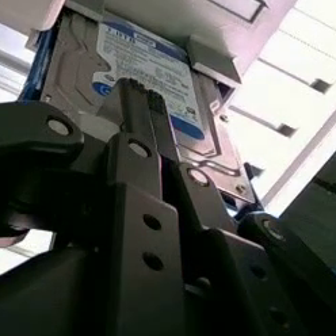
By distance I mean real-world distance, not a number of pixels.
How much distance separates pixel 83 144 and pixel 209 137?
143 mm

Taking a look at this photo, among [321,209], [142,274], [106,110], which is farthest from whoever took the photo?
[321,209]

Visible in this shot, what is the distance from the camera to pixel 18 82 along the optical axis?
14.22 inches

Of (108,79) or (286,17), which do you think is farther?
(286,17)

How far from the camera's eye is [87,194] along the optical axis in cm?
11.1

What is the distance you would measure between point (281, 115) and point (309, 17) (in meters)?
0.072

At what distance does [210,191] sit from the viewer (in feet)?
0.423

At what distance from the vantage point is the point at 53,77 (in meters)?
0.223

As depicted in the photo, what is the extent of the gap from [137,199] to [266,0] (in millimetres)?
266

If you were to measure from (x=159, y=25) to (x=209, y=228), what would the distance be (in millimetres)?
250

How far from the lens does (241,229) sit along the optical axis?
0.408 feet

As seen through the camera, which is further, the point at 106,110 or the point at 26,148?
the point at 106,110

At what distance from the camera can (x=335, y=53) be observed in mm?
369

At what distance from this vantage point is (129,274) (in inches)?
3.15

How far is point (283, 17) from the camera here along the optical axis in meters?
0.342

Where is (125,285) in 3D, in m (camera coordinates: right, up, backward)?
(-0.006, -0.017, -0.078)

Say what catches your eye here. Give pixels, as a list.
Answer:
- disk (138,68)

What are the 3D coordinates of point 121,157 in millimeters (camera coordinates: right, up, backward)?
(-10, 2, -117)
